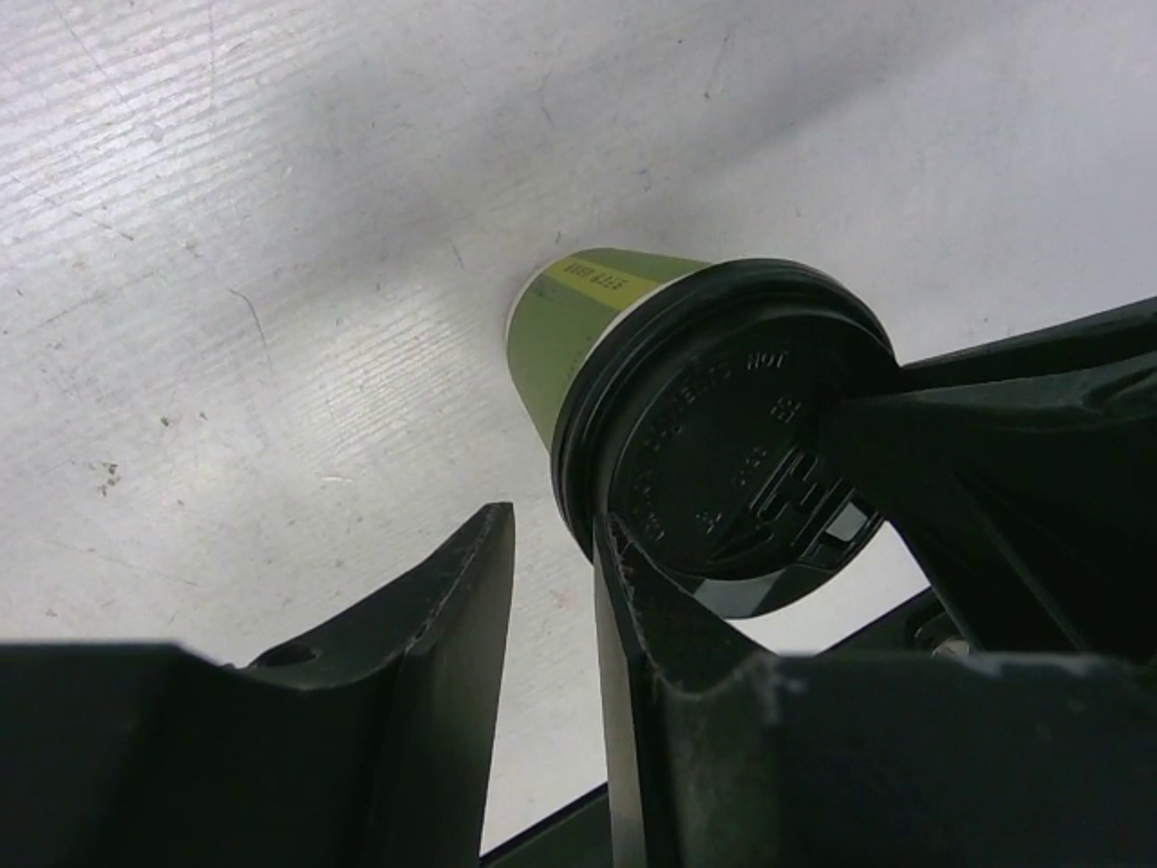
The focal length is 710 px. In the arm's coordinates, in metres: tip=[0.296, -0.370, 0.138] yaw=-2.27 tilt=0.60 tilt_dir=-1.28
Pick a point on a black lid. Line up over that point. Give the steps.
Black lid: at (684, 434)
Where the gripper would land: (448, 368)
Gap right in the image ≈ 0.028 m
Gap up in the image ≈ 0.017 m (measured in the arm's xy plane; from this camera angle, the point appears below the landing spot)
Image right, in the arm's axes = (cos(yaw), sin(yaw)) = (cos(-2.27), sin(-2.27)) = (-0.644, -0.765)
Image up, in the arm's axes = (-sin(yaw), cos(yaw)) = (0.765, -0.644)
Move = gap right × image right + gap up × image up = 0.028 × (-0.644, -0.765) + 0.017 × (0.765, -0.644) = (-0.005, -0.032) m
Goal = tip + move = (0.296, -0.370) + (-0.005, -0.032) = (0.291, -0.402) m
Distance to move = √((-0.005)² + (-0.032)²) = 0.032 m
Lined up already (within 0.02 m)? 0.032 ≥ 0.02, so no
